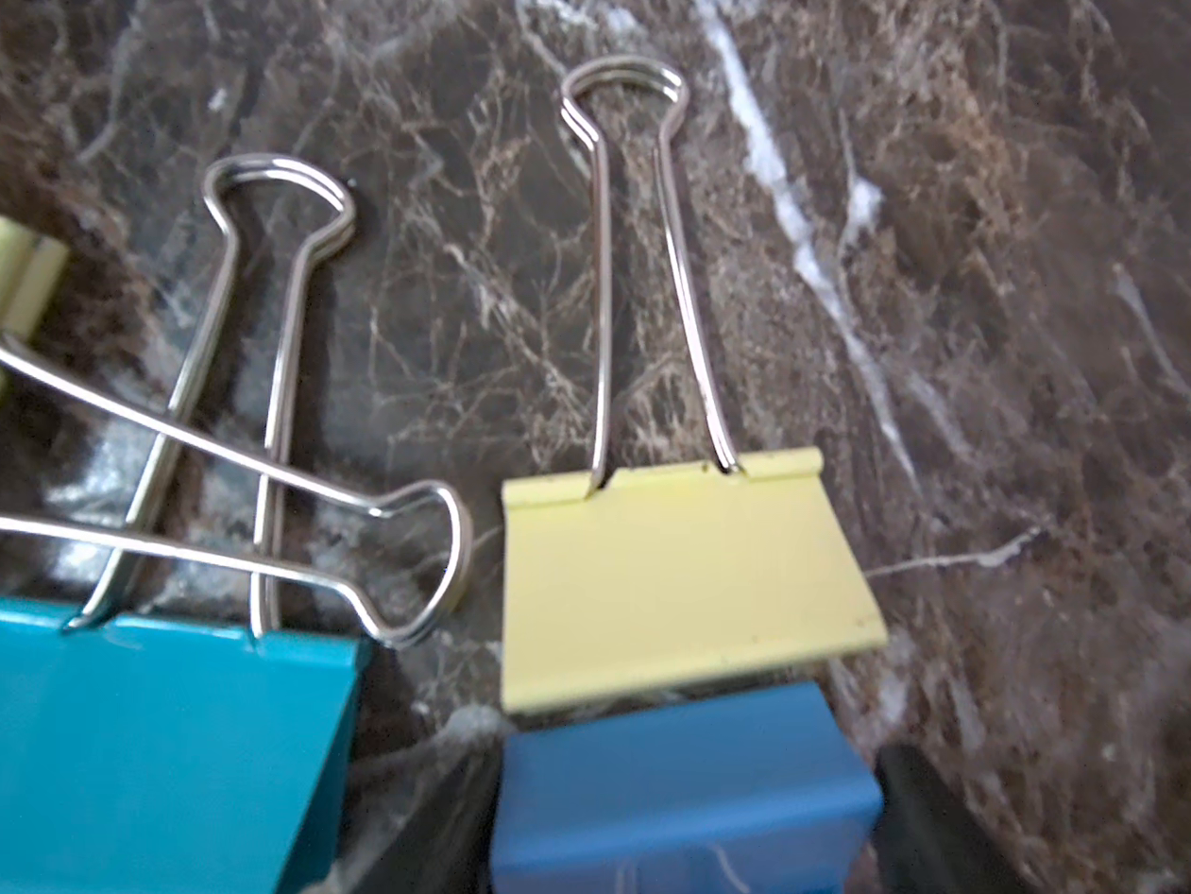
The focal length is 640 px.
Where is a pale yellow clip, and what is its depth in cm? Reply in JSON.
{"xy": [677, 581], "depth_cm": 9.1}
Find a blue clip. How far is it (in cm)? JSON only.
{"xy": [677, 819], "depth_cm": 7.9}
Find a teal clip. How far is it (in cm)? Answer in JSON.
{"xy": [79, 760], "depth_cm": 7.8}
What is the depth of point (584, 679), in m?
0.081
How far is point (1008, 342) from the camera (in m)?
0.119
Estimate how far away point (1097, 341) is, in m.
0.122
